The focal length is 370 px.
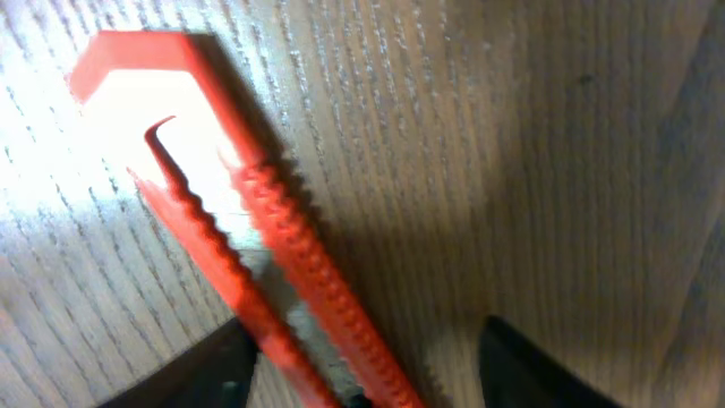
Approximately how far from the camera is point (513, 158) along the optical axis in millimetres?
81

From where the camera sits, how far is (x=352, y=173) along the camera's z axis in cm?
8.1

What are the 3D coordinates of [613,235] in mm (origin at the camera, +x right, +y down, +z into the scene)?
(59, 7, 88)

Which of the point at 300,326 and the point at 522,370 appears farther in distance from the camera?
the point at 300,326

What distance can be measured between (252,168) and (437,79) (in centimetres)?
4.1

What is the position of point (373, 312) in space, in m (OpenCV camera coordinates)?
(0.002, 0.027, 0.094)

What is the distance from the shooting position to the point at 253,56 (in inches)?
2.85

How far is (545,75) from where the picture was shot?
0.07m

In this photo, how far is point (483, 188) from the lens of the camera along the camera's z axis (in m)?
0.08

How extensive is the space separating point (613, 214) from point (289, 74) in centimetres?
8.0

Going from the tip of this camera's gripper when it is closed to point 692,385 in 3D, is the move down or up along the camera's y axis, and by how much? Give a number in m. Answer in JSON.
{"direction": "down", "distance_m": 0.019}

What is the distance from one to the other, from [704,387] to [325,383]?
4.30 inches

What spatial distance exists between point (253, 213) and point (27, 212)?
0.06 meters

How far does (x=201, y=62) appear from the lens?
67mm

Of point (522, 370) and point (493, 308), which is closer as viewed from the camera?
point (522, 370)

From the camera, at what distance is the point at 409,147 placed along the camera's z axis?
80 millimetres

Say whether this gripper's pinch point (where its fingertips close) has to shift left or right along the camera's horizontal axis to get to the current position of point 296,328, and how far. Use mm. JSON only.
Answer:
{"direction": "left", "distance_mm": 17}

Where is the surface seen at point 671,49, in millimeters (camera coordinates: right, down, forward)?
(61, -31, 73)

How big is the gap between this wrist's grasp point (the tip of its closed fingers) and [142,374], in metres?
0.06

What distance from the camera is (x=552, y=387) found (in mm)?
62

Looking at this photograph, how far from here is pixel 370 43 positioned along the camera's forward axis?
2.83 inches

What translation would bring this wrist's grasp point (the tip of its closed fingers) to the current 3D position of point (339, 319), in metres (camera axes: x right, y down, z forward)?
(-0.005, -0.007, -0.010)

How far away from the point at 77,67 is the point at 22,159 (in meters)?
0.03
